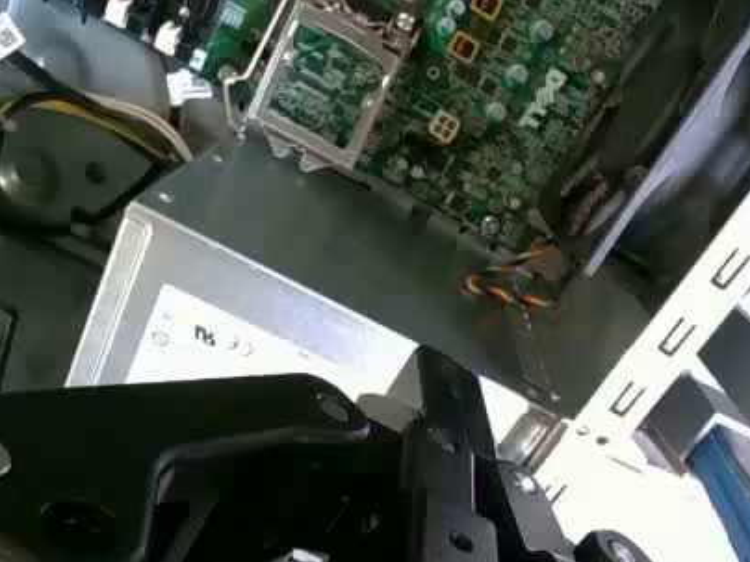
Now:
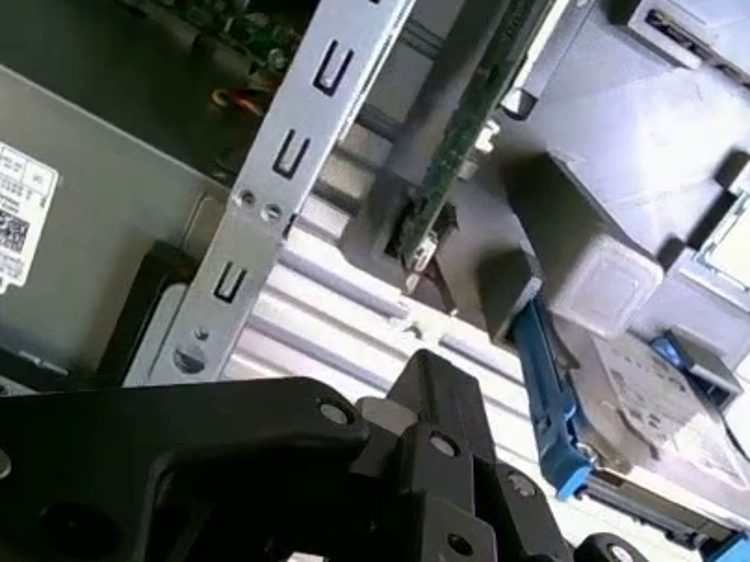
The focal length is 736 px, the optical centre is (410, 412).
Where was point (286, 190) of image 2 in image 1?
[618, 425]
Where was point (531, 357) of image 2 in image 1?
[725, 495]
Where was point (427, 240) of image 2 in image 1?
hidden
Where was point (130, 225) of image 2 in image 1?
hidden
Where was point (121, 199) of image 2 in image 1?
hidden
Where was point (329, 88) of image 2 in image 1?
[670, 351]
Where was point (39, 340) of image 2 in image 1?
hidden
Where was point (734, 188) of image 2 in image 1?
out of view
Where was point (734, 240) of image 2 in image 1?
out of view
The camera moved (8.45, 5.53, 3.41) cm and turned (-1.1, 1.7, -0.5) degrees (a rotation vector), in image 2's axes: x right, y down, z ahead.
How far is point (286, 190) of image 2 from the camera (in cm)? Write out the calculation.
Match in image 1: (618, 425)
Lens distortion: small
Corrected for the turn = (618, 425) rotated by (1.1, -1.7, 0.5) degrees = (595, 413)
Parallax in x = 595 - 286 = 309 px
Pixels from centre = 595 - 410 = 185 px
Depth = (focal length · move right - pixels from centre · move ahead) / parallax = (736 · 8.45 - 185 · 3.41) / 309 = (6219.2 - 630.85) / 309 = 5588.35 / 309 = 18.1 cm
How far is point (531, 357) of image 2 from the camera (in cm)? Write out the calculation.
Match in image 1: (725, 495)
Lens distortion: small
Corrected for the turn = (725, 495) rotated by (1.1, -1.7, 0.5) degrees = (698, 482)
Parallax in x = 698 - 531 = 167 px
Pixels from centre = 698 - 410 = 288 px
Depth = (focal length · move right - pixels from centre · move ahead) / parallax = (736 · 8.45 - 288 · 3.41) / 167 = (6219.2 - 982.08) / 167 = 5237.12 / 167 = 31.4 cm
